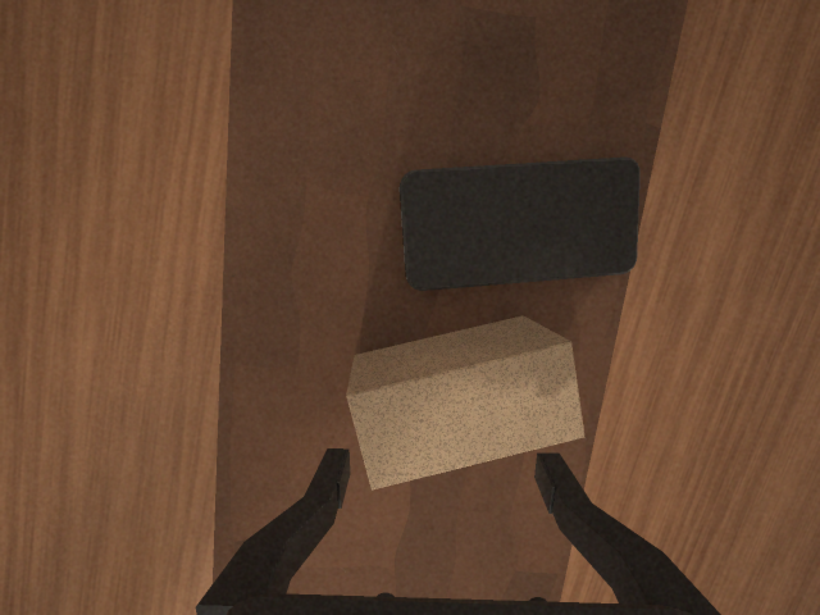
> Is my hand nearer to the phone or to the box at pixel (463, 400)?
the box
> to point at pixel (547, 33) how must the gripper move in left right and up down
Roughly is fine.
0.07 meters right, 0.20 meters up
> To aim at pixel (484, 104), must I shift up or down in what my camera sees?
up
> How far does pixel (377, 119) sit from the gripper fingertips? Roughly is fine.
approximately 0.19 meters
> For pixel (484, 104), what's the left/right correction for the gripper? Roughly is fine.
0.03 meters right
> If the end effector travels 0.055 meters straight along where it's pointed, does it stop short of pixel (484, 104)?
yes
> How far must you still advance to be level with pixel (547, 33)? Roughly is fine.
approximately 0.13 meters
